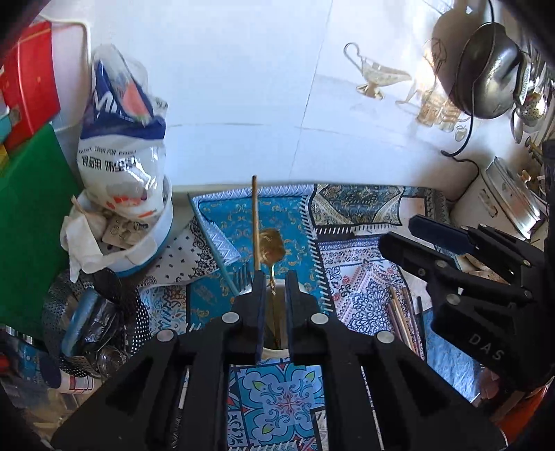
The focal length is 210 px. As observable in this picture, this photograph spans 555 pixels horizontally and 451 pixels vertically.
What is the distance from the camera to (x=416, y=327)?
30.4 cm

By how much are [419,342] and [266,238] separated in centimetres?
35.2

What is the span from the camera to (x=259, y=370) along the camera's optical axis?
9.64 inches

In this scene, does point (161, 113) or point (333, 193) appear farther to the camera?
point (333, 193)

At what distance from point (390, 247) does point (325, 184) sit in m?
0.294

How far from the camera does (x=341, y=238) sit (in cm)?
40.9

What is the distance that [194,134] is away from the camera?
294mm

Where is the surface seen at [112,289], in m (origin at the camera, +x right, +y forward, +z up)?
(-0.223, 0.212, -0.089)

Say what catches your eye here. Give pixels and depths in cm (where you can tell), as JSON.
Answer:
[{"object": "perforated metal basket", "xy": [83, 312]}, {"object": "food bag", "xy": [121, 180], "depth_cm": 20.1}, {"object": "green board", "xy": [28, 221]}, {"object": "white appliance", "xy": [499, 207]}, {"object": "gold spoon", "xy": [271, 244], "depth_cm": 21.8}, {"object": "wooden stick", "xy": [255, 221]}]

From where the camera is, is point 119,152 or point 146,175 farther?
point 146,175

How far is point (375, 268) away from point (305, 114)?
0.992ft

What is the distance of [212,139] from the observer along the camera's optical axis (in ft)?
1.007

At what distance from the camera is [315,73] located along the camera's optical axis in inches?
9.48

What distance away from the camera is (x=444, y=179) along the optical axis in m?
0.442

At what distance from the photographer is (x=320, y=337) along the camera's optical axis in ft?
0.231

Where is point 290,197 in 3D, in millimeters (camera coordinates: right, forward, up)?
(24, 417, 51)

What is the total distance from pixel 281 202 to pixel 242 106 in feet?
0.669

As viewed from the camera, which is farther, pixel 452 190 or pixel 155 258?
pixel 452 190
